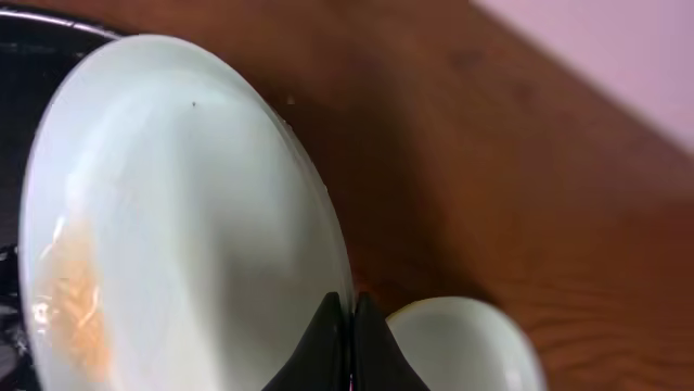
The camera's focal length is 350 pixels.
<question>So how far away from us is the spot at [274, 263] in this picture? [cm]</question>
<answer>It's about 10.2 centimeters away.</answer>
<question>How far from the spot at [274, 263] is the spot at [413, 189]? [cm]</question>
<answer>Somewhere around 22.7 centimeters.</answer>
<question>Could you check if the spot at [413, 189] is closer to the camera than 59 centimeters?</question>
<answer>yes</answer>
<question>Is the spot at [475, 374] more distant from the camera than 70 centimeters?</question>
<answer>no</answer>
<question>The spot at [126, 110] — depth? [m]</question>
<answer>Somewhere near 0.106 meters.</answer>
